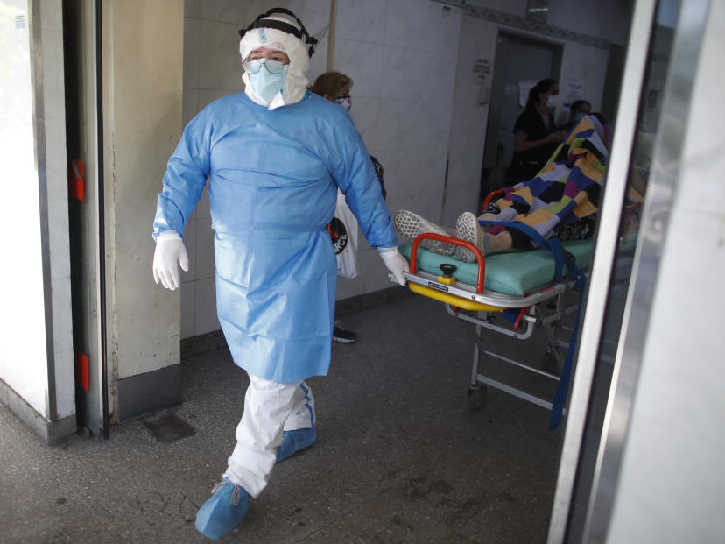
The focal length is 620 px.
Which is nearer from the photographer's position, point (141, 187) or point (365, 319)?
point (141, 187)

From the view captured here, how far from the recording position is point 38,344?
2534mm

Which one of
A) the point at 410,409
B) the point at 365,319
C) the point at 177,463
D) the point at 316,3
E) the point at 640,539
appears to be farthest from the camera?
the point at 365,319

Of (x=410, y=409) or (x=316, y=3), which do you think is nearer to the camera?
(x=410, y=409)

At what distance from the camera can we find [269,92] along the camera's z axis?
2099 mm

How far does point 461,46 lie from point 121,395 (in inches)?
143

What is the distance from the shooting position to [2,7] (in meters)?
2.35

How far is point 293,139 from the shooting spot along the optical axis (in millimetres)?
2107

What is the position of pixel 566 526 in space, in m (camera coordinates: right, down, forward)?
(0.41, 0.51, 1.26)

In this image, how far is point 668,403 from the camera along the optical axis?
1049 millimetres

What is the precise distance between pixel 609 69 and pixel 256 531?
257 inches

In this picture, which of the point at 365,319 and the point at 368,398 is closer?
the point at 368,398

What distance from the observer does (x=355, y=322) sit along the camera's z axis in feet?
14.2

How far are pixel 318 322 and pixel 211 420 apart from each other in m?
0.97

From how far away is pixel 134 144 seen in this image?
251 centimetres

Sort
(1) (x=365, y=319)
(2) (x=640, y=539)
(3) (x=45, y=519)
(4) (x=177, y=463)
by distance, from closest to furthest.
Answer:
1. (2) (x=640, y=539)
2. (3) (x=45, y=519)
3. (4) (x=177, y=463)
4. (1) (x=365, y=319)

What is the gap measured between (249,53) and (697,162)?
5.18 feet

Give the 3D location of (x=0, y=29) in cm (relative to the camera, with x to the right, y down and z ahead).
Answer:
(-139, -93, 238)

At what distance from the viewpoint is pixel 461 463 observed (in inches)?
105

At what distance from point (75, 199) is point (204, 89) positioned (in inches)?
41.9

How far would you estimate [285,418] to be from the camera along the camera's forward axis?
2.27 metres

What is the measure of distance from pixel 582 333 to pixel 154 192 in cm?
199

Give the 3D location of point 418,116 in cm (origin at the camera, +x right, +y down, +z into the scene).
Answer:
(42, -115, 465)
